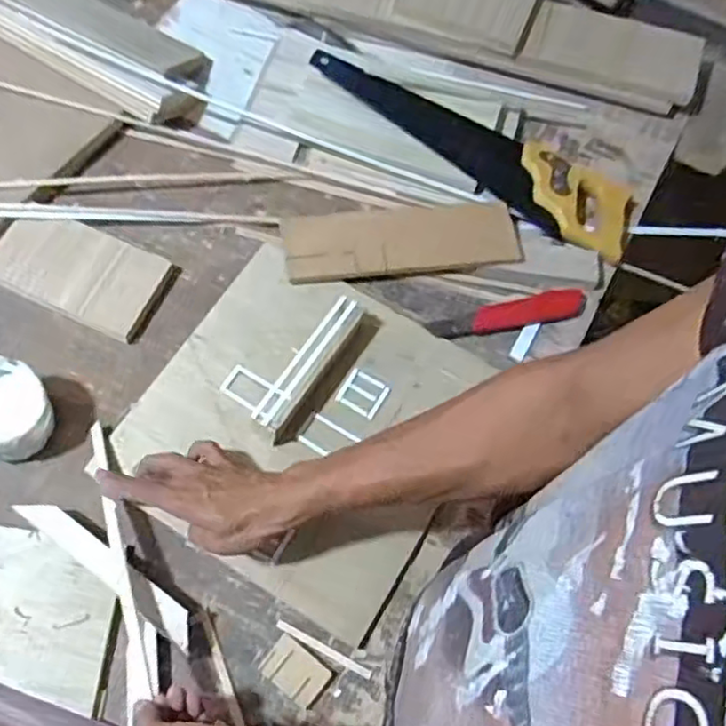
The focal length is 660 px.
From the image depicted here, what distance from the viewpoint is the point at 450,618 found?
40.3 centimetres

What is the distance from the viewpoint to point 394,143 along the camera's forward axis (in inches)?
32.99

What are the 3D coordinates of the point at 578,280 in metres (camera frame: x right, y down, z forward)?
(0.234, -0.084, 0.804)

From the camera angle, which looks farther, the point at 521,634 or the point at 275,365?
the point at 275,365

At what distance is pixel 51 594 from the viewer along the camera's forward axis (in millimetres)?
538

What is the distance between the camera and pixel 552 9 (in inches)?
37.00

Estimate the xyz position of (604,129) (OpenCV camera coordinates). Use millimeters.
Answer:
(293, -281, 937)

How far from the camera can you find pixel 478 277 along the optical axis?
79.0 cm

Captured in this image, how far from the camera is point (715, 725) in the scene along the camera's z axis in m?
0.216

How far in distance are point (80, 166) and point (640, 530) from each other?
2.316 ft

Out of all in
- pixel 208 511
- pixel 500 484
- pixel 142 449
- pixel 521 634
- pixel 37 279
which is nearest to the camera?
pixel 521 634

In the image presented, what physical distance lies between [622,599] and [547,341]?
51.9cm

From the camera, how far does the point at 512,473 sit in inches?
18.13

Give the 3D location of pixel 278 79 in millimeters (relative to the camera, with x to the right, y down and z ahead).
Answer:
(-111, -342, 872)

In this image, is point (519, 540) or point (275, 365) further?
point (275, 365)

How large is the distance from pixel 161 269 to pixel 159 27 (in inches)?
14.40

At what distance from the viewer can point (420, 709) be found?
1.264 ft

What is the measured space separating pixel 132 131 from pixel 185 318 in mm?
252

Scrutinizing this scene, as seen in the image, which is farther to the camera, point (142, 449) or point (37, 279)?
point (37, 279)

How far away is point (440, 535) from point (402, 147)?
1.500ft

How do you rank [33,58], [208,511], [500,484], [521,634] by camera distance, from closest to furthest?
[521,634] → [500,484] → [208,511] → [33,58]

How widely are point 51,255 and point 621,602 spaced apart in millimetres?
660

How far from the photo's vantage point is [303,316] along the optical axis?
733 mm
